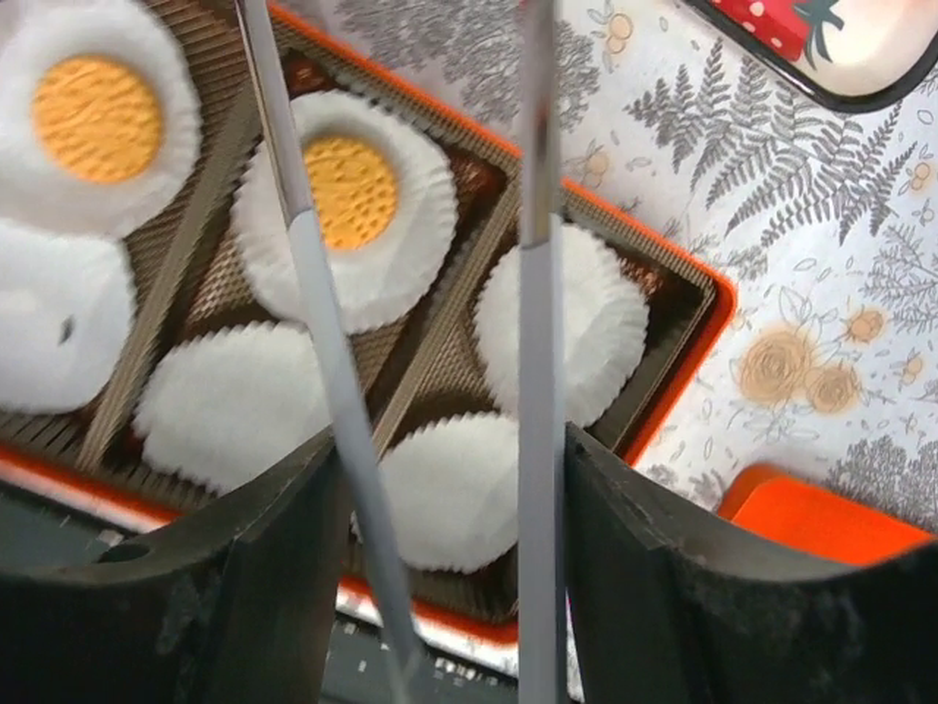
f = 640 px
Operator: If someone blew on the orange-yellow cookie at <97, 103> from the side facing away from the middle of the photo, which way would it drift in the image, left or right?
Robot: right
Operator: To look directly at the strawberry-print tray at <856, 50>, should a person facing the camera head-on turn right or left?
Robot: left
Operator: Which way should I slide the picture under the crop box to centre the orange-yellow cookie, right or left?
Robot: right
